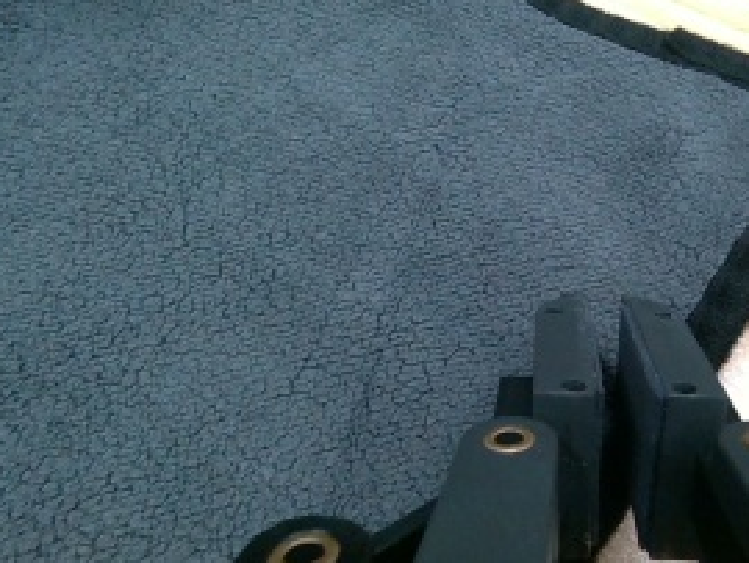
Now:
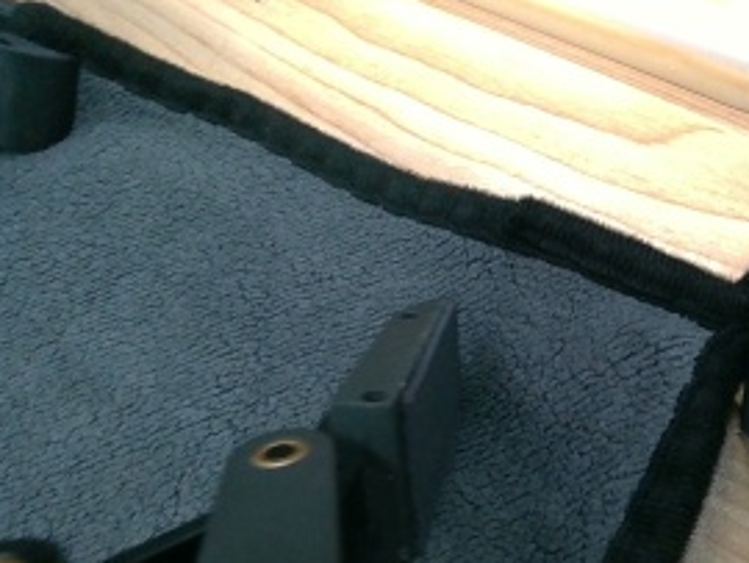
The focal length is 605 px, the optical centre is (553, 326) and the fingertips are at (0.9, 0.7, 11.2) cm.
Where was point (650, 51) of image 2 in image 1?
out of view
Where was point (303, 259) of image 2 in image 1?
[488, 51]
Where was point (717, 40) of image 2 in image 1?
out of view
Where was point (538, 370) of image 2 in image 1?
[686, 138]
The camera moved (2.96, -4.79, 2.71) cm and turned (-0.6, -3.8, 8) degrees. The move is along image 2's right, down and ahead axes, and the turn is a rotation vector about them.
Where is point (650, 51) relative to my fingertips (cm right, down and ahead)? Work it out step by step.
Same point in image 1: out of view, so can't triangulate
Estimated depth ≈ 14.7 cm
Right of the camera = (x - centre x) × depth / focal length = (650 - 553) × 14.7 / 605 = 2.4 cm
Down from the camera = (y - centre y) × depth / focal length = (51 - 326) × 14.7 / 605 = -6.7 cm
From the fingertips = (right, down, depth) - fingertips = (2.4, -6.7, 14.7) - (0.9, 0.7, 11.2) = (1.5, -7.4, 3.5) cm
Between the fingers? no
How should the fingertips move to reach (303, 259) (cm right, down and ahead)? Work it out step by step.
Same point in image 1: (488, 51)
Lens distortion: small
With the camera's turn undone = (488, 51) rotated by (0.6, 3.8, -8) degrees = (490, 54)
Parallax in y = 54 - 259 = -205 px
Pixels from centre = 54 - 326 = -272 px
Depth = (focal length × move down - pixels from centre × move ahead) / parallax = (605 × (-4.79) - (-272) × 2.71) / (-205) = (-2897.95 - (-737.12)) / (-205) = -2160.83 / (-205) = 10.5 cm
Right of the camera = (x - centre x) × depth / focal length = (303 - 553) × 10.5 / 605 = -4.3 cm
Down from the camera = (y - centre y) × depth / focal length = (259 - 326) × 10.5 / 605 = -1.2 cm
From the fingertips = (right, down, depth) - fingertips = (-4.3, -1.2, 10.5) - (0.9, 0.7, 11.2) = (-5.2, -1.9, -0.7) cm
Between the fingers? no
